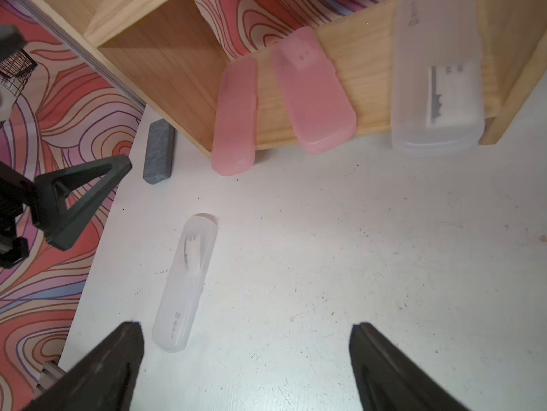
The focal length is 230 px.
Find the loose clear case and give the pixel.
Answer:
(186, 281)

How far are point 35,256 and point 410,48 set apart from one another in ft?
2.63

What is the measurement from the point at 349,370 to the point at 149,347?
339 mm

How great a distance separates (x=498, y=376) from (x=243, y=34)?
66.2 centimetres

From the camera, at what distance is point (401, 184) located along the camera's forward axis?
1.077 ft

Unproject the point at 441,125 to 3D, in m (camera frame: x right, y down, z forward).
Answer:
(0.168, -0.075, 0.252)

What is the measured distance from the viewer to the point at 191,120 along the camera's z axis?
36.7 cm

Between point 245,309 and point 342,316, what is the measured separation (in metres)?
0.14

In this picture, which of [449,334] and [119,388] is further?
[449,334]

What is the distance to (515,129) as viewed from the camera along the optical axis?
0.986ft

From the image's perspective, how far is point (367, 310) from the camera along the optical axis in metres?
0.29

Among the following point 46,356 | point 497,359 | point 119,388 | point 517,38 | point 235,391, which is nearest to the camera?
point 119,388

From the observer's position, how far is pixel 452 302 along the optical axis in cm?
26.7

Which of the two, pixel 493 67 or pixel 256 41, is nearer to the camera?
pixel 493 67

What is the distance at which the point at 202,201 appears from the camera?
1.518 feet

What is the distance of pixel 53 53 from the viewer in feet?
1.72

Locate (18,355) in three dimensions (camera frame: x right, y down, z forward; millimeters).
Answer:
(-567, 311, 452)

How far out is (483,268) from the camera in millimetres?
268
